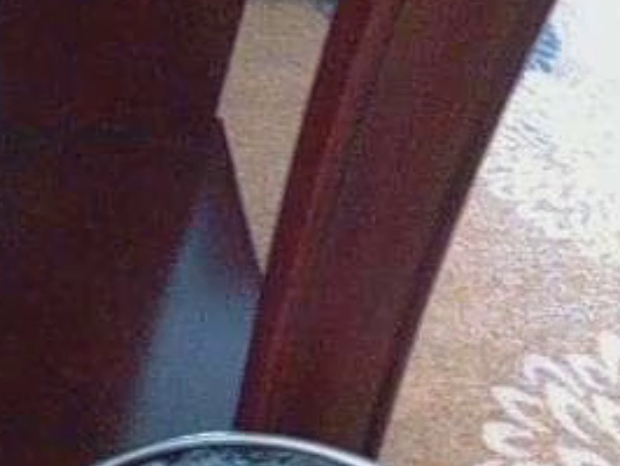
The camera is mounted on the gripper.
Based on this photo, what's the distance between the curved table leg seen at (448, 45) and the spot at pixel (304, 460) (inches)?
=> 6.3in
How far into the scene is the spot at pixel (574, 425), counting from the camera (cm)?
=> 75.8cm
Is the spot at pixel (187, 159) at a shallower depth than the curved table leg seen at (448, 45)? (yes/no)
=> no
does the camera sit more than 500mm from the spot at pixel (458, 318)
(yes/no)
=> yes
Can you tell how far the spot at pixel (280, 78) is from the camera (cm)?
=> 97.5cm
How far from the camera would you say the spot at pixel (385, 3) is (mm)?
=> 311mm
